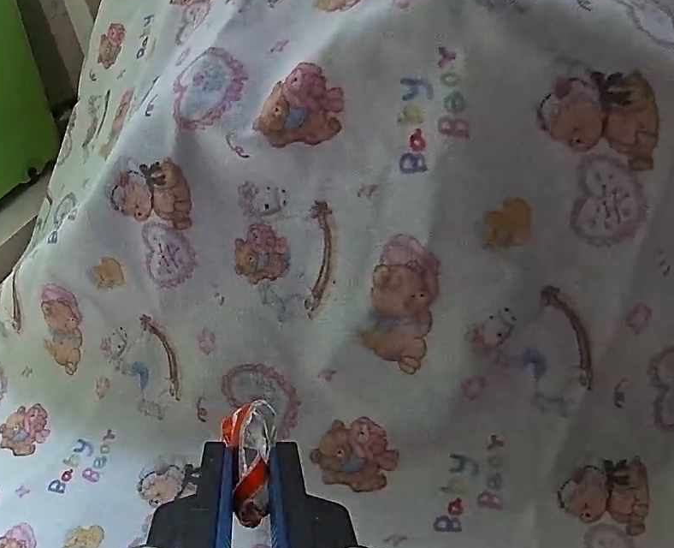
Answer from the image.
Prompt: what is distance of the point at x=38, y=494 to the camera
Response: Around 7.7 in.

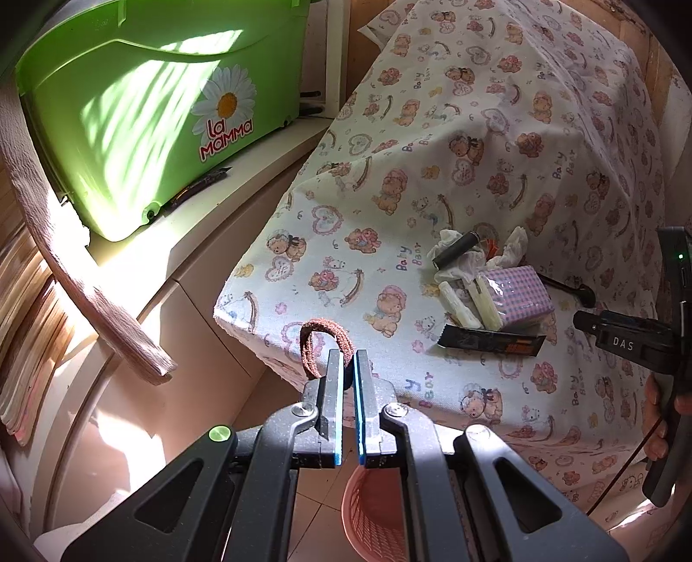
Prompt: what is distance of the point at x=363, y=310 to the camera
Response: Around 8.3 in.

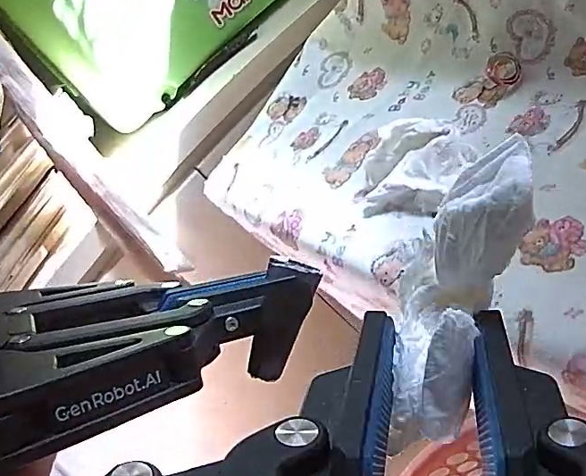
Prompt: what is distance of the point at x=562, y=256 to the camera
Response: Around 8.4 in.

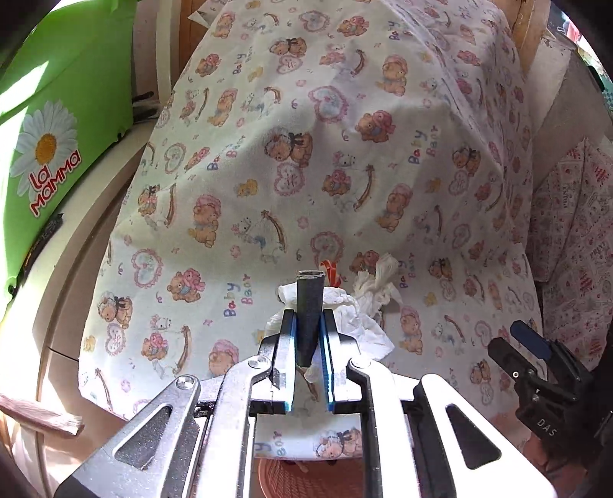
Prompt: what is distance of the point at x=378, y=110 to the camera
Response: Around 6.1 in.

